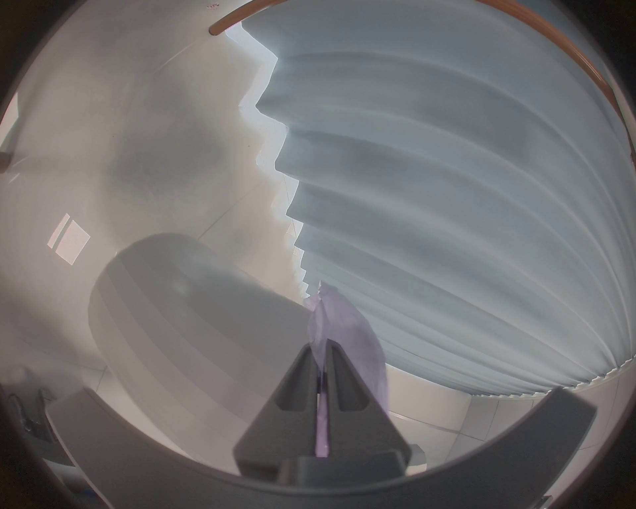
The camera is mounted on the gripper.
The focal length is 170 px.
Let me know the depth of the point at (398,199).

33.2 centimetres.

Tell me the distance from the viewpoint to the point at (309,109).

27.0 centimetres.

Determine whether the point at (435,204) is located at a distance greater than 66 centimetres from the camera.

No.

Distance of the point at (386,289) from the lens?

66.4 centimetres.

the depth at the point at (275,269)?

77.5 centimetres.

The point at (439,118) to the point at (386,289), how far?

60.1 centimetres.

